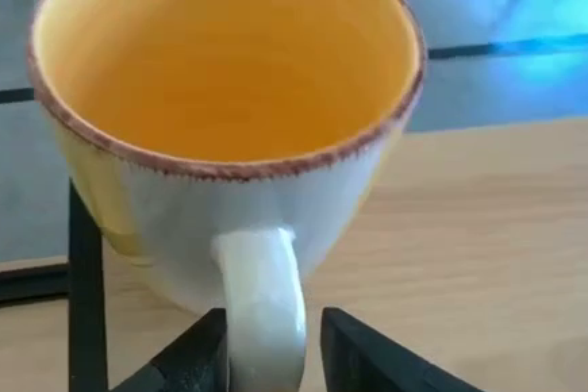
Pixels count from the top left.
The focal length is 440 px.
Question: Test item: indicate whether the yellow mug at pixel 230,103 is located left or right of the gripper.
A: right
B: left
Answer: B: left

Question: According to the camera on the gripper, do we move up or down to point at the yellow mug at pixel 230,103?
A: up
B: down
Answer: A: up

Question: How far to go forward till I'm level with the yellow mug at pixel 230,103?
A: 26 millimeters
B: 52 millimeters
Answer: B: 52 millimeters

